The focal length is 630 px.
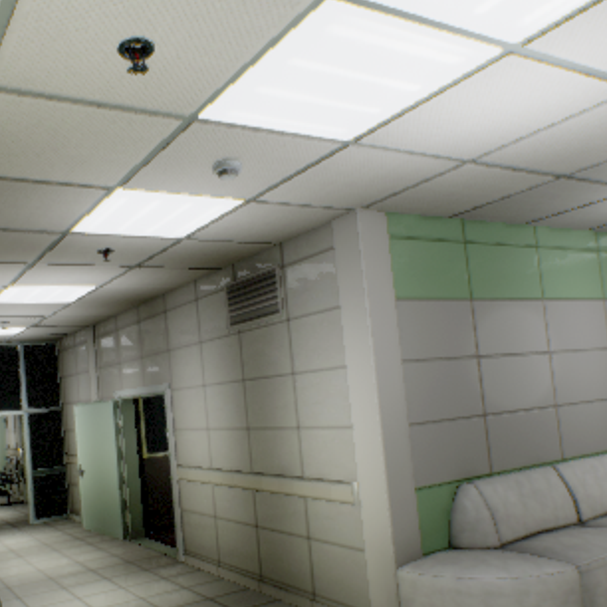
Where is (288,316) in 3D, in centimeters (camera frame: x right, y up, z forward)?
(-17, -13, 581)

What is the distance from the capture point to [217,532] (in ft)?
22.2

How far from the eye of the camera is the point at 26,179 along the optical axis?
11.7 ft

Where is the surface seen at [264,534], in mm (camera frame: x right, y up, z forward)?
(-397, -2271, 6062)

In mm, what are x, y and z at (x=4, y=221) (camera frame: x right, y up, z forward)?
(-2075, 573, 4173)

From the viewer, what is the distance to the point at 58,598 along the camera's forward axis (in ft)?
19.9

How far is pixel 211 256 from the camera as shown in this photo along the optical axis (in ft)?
19.9

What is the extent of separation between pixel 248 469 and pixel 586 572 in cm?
297

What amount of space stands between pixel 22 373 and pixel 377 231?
8042 mm

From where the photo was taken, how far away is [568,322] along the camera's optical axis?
664 cm

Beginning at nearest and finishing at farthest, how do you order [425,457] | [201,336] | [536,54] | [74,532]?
1. [536,54]
2. [425,457]
3. [201,336]
4. [74,532]

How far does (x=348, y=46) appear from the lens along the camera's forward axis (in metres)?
2.73

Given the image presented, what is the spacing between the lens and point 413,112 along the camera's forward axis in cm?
347

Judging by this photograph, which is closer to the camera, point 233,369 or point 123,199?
point 123,199

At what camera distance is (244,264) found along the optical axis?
636cm

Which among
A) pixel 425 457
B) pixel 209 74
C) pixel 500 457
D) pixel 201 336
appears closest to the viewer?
pixel 209 74

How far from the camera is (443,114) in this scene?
11.7 feet

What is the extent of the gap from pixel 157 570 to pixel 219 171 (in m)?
5.22

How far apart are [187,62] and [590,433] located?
218 inches

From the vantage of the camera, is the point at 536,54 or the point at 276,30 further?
the point at 536,54

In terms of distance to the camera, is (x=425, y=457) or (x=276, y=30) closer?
(x=276, y=30)

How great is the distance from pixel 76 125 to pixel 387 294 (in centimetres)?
288

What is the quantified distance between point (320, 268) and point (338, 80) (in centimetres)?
259
